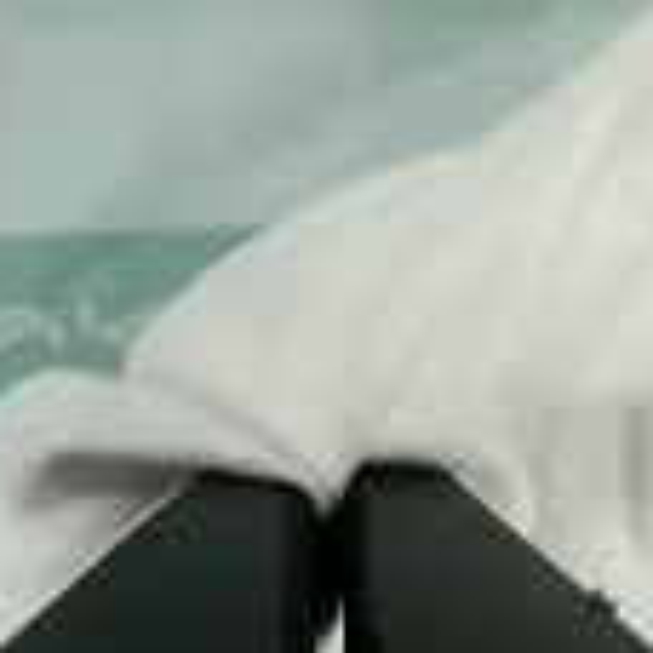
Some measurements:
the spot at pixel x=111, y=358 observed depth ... 29.1 centimeters.
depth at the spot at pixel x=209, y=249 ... 29.0 centimeters.
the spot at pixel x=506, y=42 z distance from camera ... 29.2 centimeters.
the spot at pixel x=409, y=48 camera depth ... 29.0 centimeters.
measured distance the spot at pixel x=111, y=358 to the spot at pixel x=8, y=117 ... 5.4 centimeters.
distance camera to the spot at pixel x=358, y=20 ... 28.8 centimeters.
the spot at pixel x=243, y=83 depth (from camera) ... 28.7 centimeters.
